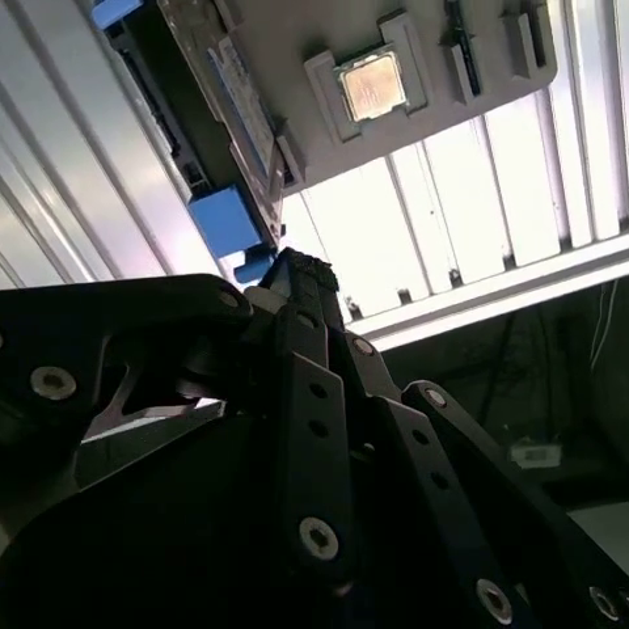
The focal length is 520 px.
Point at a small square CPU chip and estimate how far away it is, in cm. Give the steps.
Pixel: (370, 79)
Edge pixels: (364, 58), (382, 114)
Span in pixels = √((382 − 364)² + (114 − 58)²) = 59 px
True span ≈ 3.3 cm
Distance from the camera = focal length × true span / span in pixels = 520 × 3.3 / 59 = 29.1 cm
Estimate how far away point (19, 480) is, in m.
0.07
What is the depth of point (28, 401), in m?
0.07
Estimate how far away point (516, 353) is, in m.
1.41
